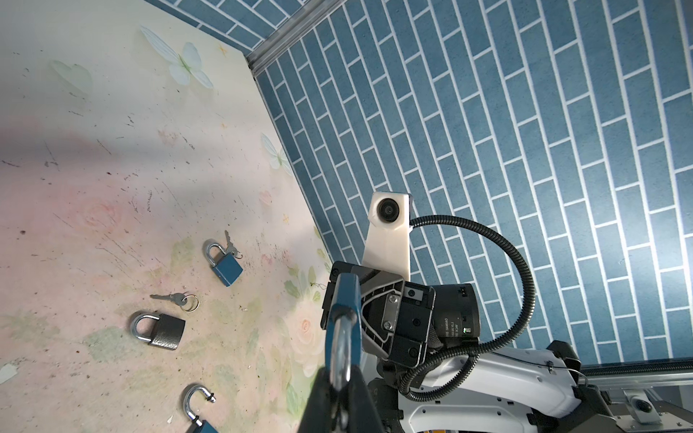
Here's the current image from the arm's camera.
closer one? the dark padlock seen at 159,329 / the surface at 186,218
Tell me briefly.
The dark padlock seen at 159,329.
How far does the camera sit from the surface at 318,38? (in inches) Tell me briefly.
23.7 inches, roughly.
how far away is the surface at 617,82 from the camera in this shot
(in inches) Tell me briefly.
Close to 17.8 inches.
